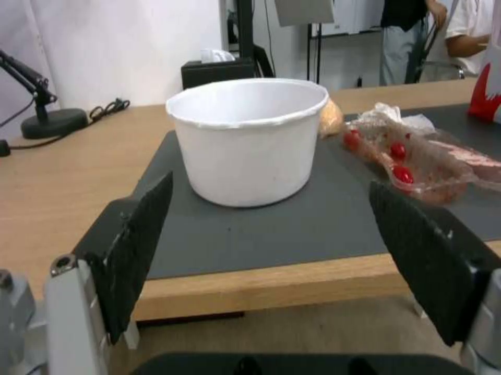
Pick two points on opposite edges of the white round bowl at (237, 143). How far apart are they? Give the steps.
Physical size ≈ 17.5 cm
Edges: (181, 149), (316, 136)
Size in the image = √((316 - 181)² + (149 - 136)²) = 136 px
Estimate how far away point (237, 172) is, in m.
0.298
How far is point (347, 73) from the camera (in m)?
2.895
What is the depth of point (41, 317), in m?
0.071
